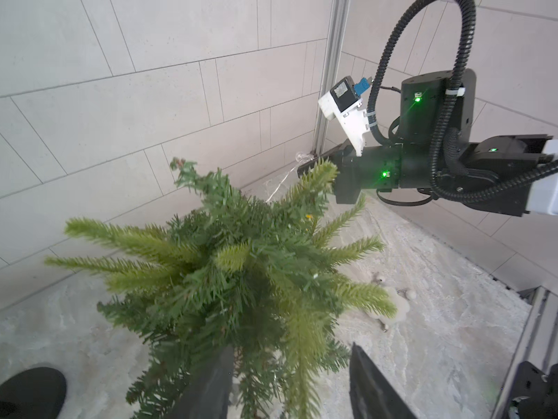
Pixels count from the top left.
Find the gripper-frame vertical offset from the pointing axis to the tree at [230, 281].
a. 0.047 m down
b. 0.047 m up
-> a
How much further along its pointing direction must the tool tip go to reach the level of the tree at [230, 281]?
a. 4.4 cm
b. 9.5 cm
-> b
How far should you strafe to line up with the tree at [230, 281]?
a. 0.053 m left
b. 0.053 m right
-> a
